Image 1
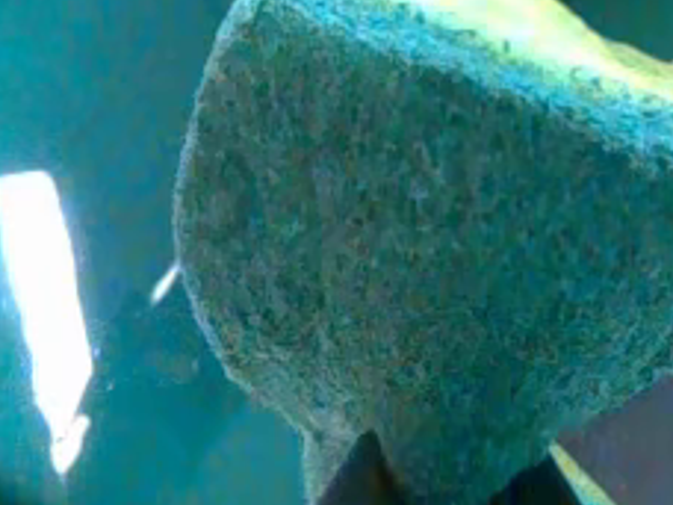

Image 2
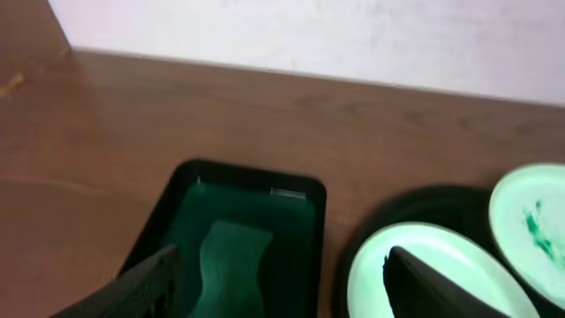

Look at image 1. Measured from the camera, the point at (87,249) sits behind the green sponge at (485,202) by 6.8 in.
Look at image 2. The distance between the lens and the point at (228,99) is 20.6 in.
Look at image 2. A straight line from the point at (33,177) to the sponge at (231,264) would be 12.4 in long.
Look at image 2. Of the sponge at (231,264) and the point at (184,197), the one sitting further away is the point at (184,197).
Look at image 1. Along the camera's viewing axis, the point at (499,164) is 3.1 in out.
